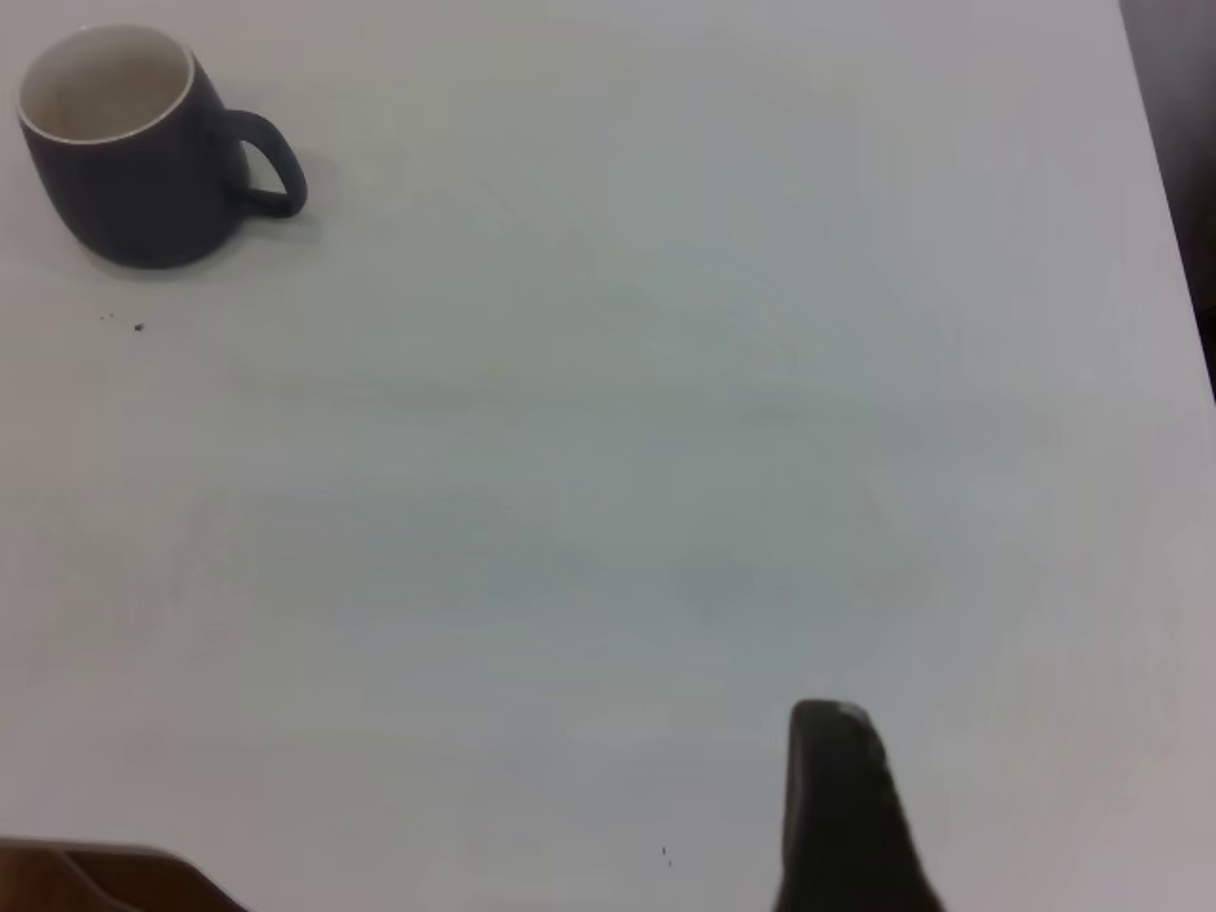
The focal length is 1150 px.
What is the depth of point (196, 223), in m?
0.56
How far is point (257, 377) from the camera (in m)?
0.56
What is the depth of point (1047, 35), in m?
0.66
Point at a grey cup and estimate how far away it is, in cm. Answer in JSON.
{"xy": [133, 162], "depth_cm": 51.7}
